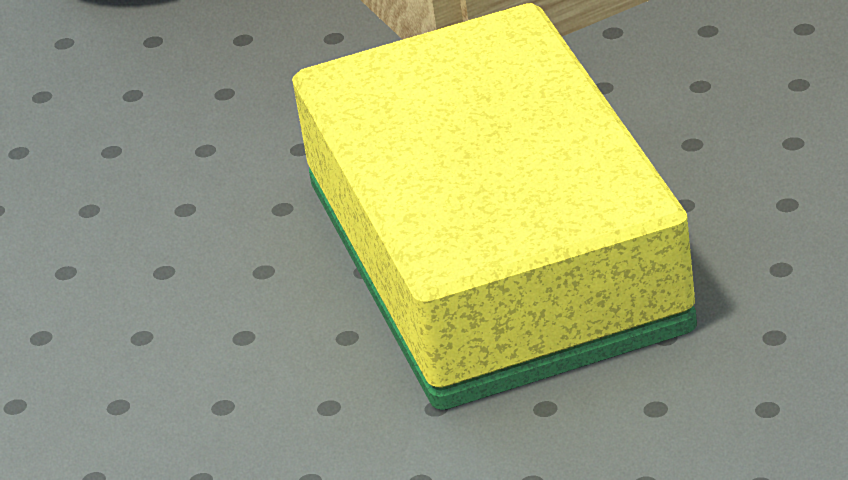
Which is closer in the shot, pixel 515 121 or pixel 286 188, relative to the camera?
pixel 515 121

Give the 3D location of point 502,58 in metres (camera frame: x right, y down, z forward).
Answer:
(0.020, -0.045, 0.788)

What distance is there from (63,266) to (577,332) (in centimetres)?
14.4

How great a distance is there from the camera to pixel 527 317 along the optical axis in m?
0.73

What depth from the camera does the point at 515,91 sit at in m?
0.78

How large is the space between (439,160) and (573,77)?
0.04 m

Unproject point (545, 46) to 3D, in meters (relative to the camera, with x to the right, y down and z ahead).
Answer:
(0.030, -0.048, 0.790)

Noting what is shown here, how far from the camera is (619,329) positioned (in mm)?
741

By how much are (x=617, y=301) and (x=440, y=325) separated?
44 mm

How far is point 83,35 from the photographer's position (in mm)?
887

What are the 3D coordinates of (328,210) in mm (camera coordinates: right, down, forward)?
(-24, -7, 800)

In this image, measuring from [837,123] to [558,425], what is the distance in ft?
0.43

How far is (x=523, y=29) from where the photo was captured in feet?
2.62

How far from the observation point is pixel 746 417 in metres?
0.72

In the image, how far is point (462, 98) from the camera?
2.548 ft

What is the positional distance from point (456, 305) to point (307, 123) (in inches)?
3.60

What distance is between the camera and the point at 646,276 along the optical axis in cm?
73.5

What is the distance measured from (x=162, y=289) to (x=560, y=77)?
0.370 feet

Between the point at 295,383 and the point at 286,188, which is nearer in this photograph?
the point at 295,383

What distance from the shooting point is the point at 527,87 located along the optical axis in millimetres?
777
